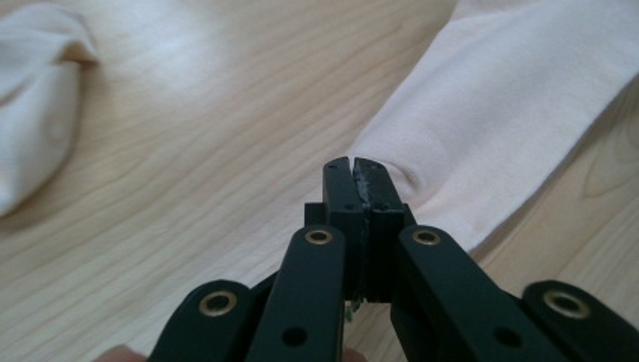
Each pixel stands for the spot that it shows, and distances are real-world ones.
Length of the straight line joining the point at [56, 196] and the point at [580, 261]? -> Approx. 20.5 centimeters.
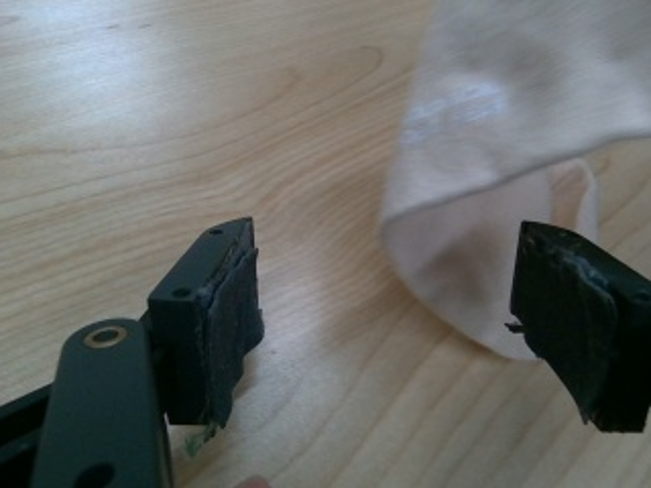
Length of the straight line joining the point at [55, 350] and the point at [165, 145]? -> Approx. 6.5 centimeters.
